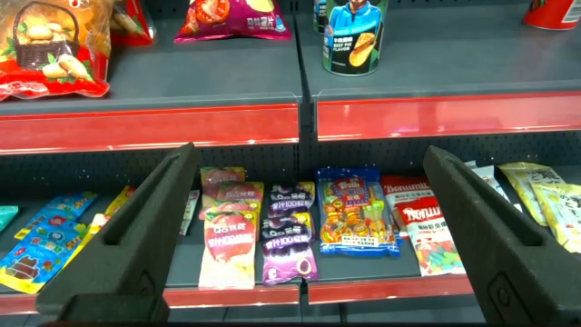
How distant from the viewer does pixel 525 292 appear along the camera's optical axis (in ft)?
0.236

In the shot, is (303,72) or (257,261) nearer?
(303,72)

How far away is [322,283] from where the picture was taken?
58.0cm

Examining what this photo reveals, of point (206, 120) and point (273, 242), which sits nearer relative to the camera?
point (206, 120)

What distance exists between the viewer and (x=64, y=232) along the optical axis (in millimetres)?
681

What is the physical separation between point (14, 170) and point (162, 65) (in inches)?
24.77

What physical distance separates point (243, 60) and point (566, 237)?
29.34 inches

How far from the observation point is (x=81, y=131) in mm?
307

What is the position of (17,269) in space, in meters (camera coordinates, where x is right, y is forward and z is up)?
(-0.587, 0.632, -0.212)

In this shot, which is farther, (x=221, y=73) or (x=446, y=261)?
(x=446, y=261)

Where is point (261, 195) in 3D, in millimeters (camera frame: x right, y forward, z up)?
(-71, 719, -63)

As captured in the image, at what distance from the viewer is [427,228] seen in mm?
625

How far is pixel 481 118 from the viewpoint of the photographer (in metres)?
0.299

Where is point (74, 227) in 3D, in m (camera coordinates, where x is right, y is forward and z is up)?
(-0.508, 0.688, -0.134)

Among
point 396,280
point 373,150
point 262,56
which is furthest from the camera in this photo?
point 373,150

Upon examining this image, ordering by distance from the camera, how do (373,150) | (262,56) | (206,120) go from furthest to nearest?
(373,150), (262,56), (206,120)

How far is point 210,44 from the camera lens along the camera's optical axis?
0.430m

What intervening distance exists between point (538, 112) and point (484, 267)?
30.1 centimetres

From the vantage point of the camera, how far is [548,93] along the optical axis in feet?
0.962

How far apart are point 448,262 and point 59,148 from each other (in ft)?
2.158

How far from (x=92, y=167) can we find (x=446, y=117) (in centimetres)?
77.7

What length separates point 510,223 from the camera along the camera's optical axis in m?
0.084

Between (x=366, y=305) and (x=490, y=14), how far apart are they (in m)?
0.827
